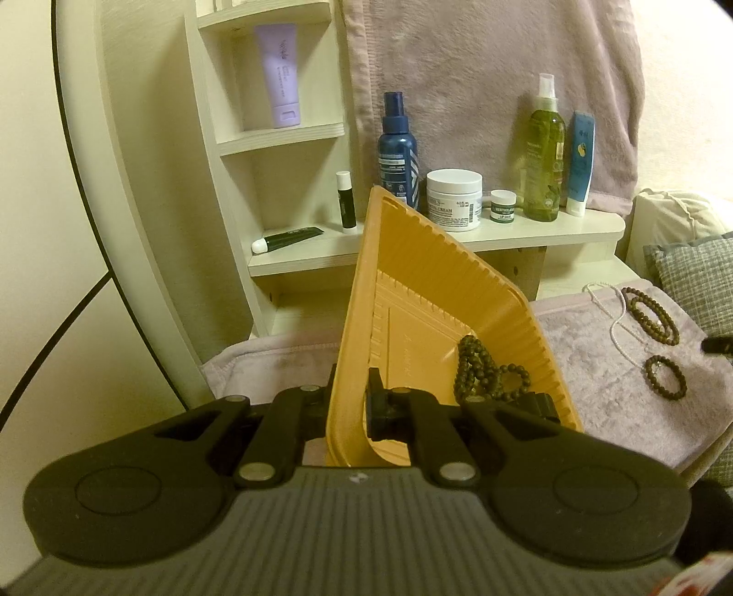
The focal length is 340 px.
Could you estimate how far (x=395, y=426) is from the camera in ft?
0.302

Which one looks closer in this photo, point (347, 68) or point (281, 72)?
point (281, 72)

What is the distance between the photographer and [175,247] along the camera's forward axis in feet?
1.422

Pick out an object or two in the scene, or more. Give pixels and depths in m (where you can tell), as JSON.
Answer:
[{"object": "thin white chain", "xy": [615, 321]}, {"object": "small bead bracelet", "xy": [666, 377]}, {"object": "long brown bead strand", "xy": [650, 317]}, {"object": "blue bottle", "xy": [399, 151], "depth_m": 0.323}, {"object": "yellow tray", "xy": [412, 275], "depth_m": 0.329}, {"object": "white shelf", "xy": [503, 234], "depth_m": 0.353}]

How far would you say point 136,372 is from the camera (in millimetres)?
414

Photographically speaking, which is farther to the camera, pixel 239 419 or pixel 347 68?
pixel 347 68

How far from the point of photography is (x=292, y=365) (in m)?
0.351

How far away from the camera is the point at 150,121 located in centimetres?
33.6

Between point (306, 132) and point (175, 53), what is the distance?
0.230 metres

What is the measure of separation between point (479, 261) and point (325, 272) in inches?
8.03

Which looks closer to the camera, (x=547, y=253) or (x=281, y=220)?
(x=281, y=220)

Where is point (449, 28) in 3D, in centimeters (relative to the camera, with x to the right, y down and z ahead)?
(10.0, -28.7, 28.1)

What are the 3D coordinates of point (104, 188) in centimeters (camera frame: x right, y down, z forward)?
(-31.9, -12.8, 32.6)

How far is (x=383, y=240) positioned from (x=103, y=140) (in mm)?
357

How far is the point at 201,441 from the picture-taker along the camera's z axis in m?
0.065

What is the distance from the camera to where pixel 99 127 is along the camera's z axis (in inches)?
11.19

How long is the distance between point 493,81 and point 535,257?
0.217 metres

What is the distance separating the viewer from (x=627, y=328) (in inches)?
12.83
